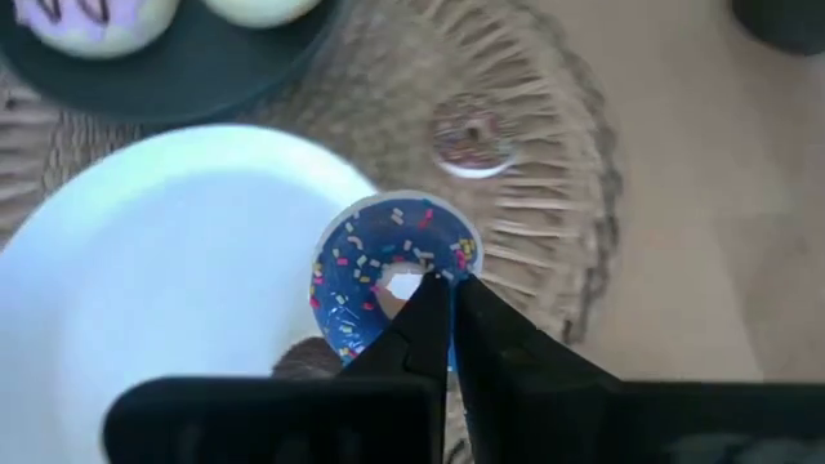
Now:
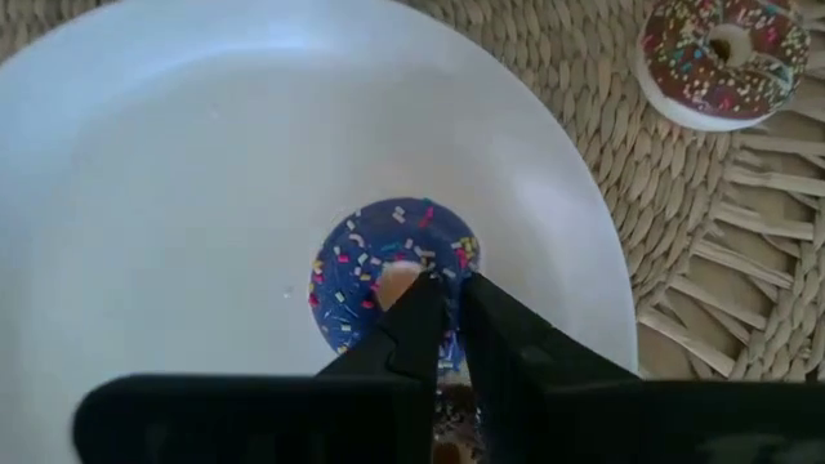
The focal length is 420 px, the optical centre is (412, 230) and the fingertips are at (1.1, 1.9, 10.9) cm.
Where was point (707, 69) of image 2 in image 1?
[460, 144]
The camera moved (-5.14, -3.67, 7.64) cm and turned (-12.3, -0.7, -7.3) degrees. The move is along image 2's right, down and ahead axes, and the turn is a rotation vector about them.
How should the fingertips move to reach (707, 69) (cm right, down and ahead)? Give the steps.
Match in image 1: (460, 144)
Lens distortion: small
Corrected for the turn = (460, 144) rotated by (12.3, 0.7, 7.3) degrees = (486, 52)
Parallax in x = 486 - 707 = -221 px
Pixels from centre = 486 - 412 = 74 px
Depth = (focal length × move right - pixels from centre × move ahead) / parallax = (420 × (-5.14) - 74 × 7.64) / (-221) = (-2158.8 - 565.36) / (-221) = -2724.16 / (-221) = 12.3 cm
Right of the camera ≈ 8.8 cm
Down from the camera ≈ -4.8 cm
From the fingertips = (right, down, depth) - fingertips = (8.8, -4.8, 12.3) - (1.1, 1.9, 10.9) = (7.7, -6.7, 1.4) cm
Would closing now pinch that exact spot? no
